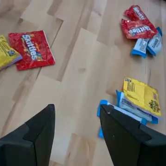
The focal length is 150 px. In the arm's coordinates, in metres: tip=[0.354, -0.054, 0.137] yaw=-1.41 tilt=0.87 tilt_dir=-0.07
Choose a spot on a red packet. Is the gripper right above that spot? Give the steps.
Red packet: pixel (31, 48)
Spot straight below the gripper: (47, 138)
Offset right in the picture ≈ -0.042 m
Offset up in the picture ≈ 0.159 m
Picture right, in the arm's axes = (cos(yaw), sin(yaw)) = (cos(-1.41), sin(-1.41)) = (0.160, -0.987)
Picture up, in the arm's axes = (-sin(yaw), cos(yaw)) = (0.987, 0.160)
Move = offset right · picture right + offset up · picture up = -0.042 · (0.160, -0.987) + 0.159 · (0.987, 0.160) = (0.150, 0.067) m
Target = tip + move = (0.354, -0.054) + (0.150, 0.067) = (0.504, 0.013) m
Distance to move = √(0.150² + 0.067²) = 0.164 m
Lined up (within 0.02 m)? 0.164 ≥ 0.02, so no
